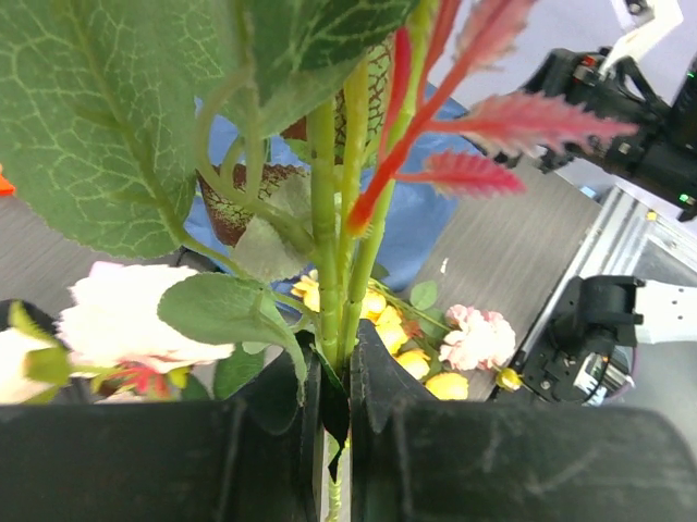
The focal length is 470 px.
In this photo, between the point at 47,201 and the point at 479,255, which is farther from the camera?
the point at 479,255

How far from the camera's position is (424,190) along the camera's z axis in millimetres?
727

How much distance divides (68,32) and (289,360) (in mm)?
69

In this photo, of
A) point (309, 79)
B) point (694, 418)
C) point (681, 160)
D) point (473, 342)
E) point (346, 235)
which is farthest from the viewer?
point (694, 418)

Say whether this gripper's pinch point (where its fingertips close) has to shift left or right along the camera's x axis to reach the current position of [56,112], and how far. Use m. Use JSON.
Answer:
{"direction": "left", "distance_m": 0.041}

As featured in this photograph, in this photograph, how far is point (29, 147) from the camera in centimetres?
7.4

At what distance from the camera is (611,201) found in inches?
31.83

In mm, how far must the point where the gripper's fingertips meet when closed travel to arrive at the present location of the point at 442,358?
458

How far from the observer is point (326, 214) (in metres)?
0.09

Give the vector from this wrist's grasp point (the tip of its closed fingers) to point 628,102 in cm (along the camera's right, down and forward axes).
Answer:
(21.7, -13.9, 20.7)

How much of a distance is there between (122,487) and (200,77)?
6.7 centimetres

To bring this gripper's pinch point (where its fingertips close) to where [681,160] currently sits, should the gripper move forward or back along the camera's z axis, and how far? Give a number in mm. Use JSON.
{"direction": "forward", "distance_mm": 194}

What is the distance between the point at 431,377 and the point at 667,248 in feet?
1.60

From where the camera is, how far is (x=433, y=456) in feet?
0.11

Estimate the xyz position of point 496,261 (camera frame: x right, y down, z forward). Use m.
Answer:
(0.225, 0.001, 0.721)

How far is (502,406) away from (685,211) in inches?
16.64

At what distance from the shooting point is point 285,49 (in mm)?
64

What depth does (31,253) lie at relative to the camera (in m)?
0.60

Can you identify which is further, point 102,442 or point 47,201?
point 47,201

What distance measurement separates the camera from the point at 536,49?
2.390 ft

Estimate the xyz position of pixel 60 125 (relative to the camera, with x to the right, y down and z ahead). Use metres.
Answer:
(-0.046, -0.021, 0.073)

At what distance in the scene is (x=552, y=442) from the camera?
3.2 cm

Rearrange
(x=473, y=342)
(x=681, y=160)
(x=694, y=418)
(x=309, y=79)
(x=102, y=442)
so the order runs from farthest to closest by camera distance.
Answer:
(x=694, y=418), (x=473, y=342), (x=681, y=160), (x=309, y=79), (x=102, y=442)

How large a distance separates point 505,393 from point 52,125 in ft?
2.13

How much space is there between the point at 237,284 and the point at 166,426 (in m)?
0.06

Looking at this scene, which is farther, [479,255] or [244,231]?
[479,255]

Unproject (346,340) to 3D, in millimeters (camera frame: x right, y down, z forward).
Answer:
(0, 18, 107)
